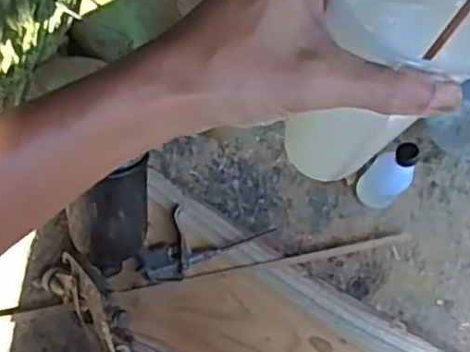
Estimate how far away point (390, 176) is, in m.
0.670
